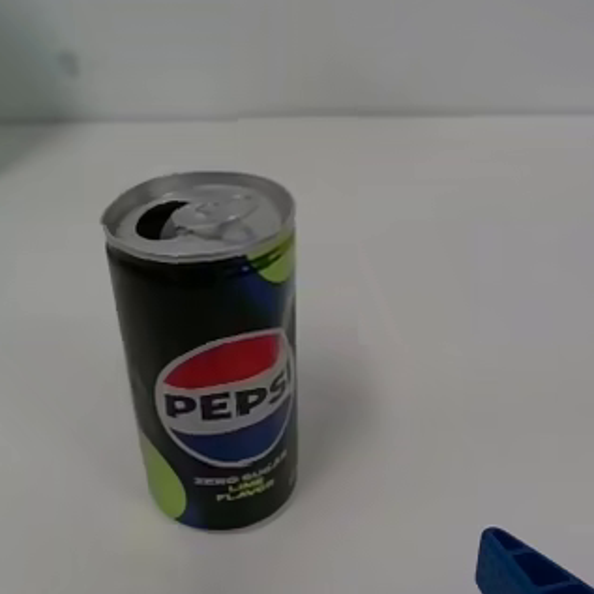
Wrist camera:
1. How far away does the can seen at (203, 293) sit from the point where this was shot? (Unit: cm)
The depth is 18.4 centimeters.
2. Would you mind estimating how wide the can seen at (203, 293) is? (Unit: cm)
Roughly 4.8 centimeters.
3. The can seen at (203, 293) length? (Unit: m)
Approximately 0.110 meters.
